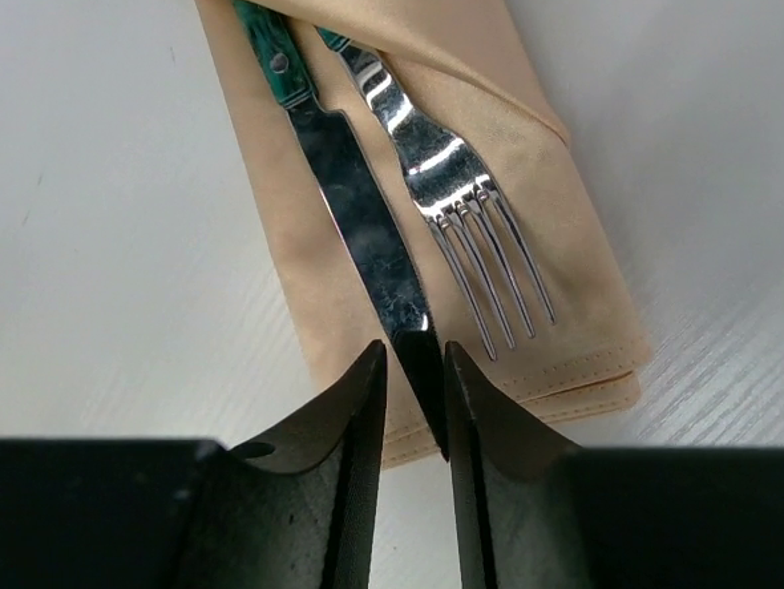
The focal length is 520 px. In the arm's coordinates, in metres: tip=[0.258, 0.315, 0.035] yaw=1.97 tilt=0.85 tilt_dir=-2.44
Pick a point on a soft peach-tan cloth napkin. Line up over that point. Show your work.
Soft peach-tan cloth napkin: pixel (441, 28)
Going straight down, the gripper lands at: (420, 349)
Error right in the image ≈ 0.009 m
Error up in the image ≈ 0.090 m
Image right, in the arm's axes = (cos(yaw), sin(yaw)) = (cos(1.97), sin(1.97)) = (-0.389, 0.921)
Image up, in the arm's axes = (-sin(yaw), cos(yaw)) = (-0.921, -0.389)
Move = error right · image right + error up · image up = 0.009 · (-0.389, 0.921) + 0.090 · (-0.921, -0.389) = (-0.086, -0.027) m
Target = tip + move = (0.258, 0.315) + (-0.086, -0.027) = (0.172, 0.288) m
Length of the move = √((-0.086)² + (-0.027)²) = 0.090 m
Already lined up (within 0.02 m)? 0.090 ≥ 0.02, so no
